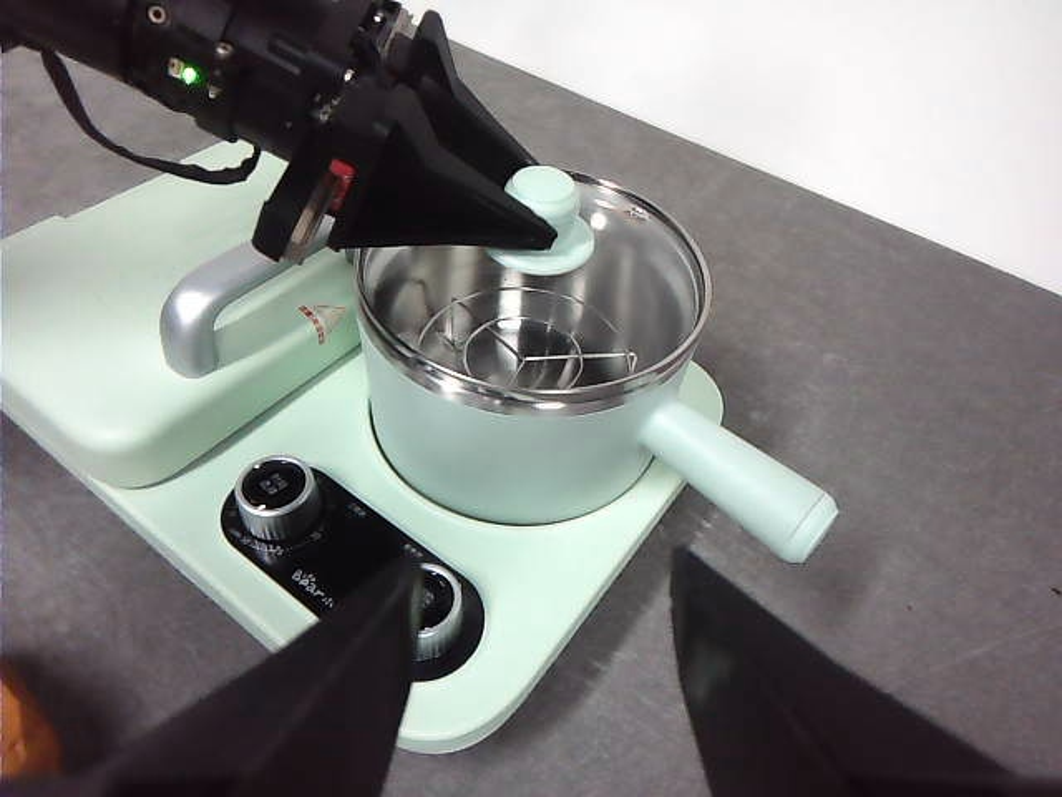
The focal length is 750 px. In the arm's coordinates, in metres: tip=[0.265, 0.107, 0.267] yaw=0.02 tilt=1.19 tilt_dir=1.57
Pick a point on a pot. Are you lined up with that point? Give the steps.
Pot: at (525, 402)
Going straight down, the gripper lands: below the image
Error right in the image ≈ -0.002 m
Error up in the image ≈ 0.136 m
Image right, in the arm's axes = (cos(yaw), sin(yaw)) = (cos(0.02), sin(0.02)) = (1.000, 0.020)
Image up, in the arm's axes = (-sin(yaw), cos(yaw)) = (-0.020, 1.000)
Move = error right × image right + error up × image up = -0.002 × (1.000, 0.020) + 0.136 × (-0.020, 1.000) = (-0.005, 0.136) m
New position = tip + move = (0.265, 0.107) + (-0.005, 0.136) = (0.260, 0.243) m
Length of the move = √((-0.005)² + 0.136²) = 0.136 m
Lined up (within 0.02 m)? 0.136 ≥ 0.02, so no
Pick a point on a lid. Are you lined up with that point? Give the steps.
Lid: at (495, 336)
Going straight down, the gripper lands: below the image
Error right in the image ≈ -0.018 m
Error up in the image ≈ 0.223 m
Image right, in the arm's axes = (cos(yaw), sin(yaw)) = (cos(0.02), sin(0.02)) = (1.000, 0.020)
Image up, in the arm's axes = (-sin(yaw), cos(yaw)) = (-0.020, 1.000)
Move = error right × image right + error up × image up = -0.018 × (1.000, 0.020) + 0.223 × (-0.020, 1.000) = (-0.022, 0.223) m
New position = tip + move = (0.265, 0.107) + (-0.022, 0.223) = (0.243, 0.330) m
Length of the move = √((-0.022)² + 0.223²) = 0.224 m
Lined up (within 0.02 m)? 0.224 ≥ 0.02, so no
